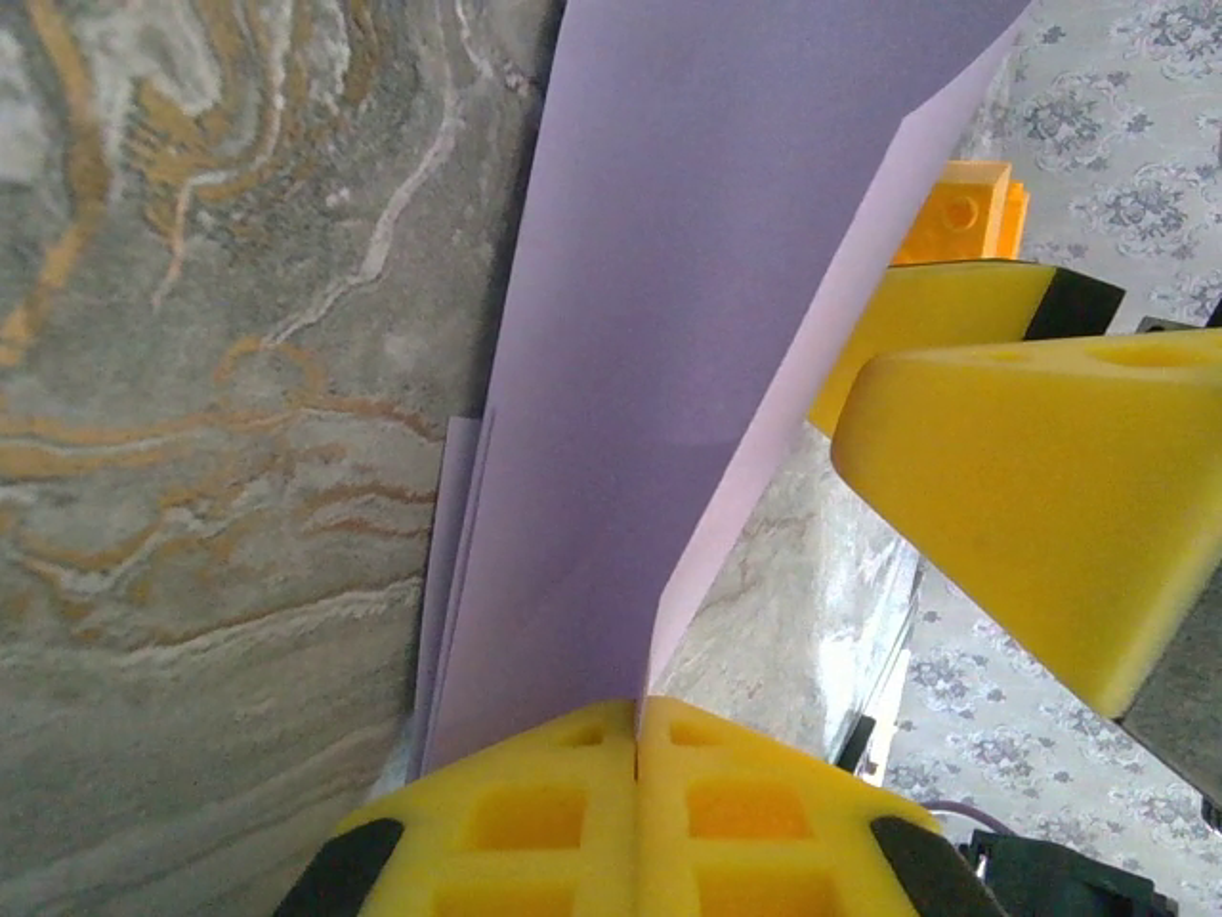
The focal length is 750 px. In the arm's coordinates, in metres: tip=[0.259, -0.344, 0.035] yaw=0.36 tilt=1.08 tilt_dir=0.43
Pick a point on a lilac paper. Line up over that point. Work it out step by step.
Lilac paper: at (718, 132)
Spot straight below the gripper: (507, 693)
Offset right in the picture ≈ 0.015 m
Offset up in the picture ≈ 0.069 m
Picture right, in the arm's axes = (cos(yaw), sin(yaw)) = (cos(0.36), sin(0.36)) = (0.936, 0.352)
Picture up, in the arm's axes = (-sin(yaw), cos(yaw)) = (-0.352, 0.936)
Move = offset right × picture right + offset up × picture up = 0.015 × (0.936, 0.352) + 0.069 × (-0.352, 0.936) = (-0.010, 0.070) m
Target = tip + move = (0.259, -0.344) + (-0.010, 0.070) = (0.249, -0.274) m
Length of the move = √((-0.010)² + 0.070²) = 0.071 m
Lined up before moving (within 0.02 m)? 0.071 ≥ 0.02, so no
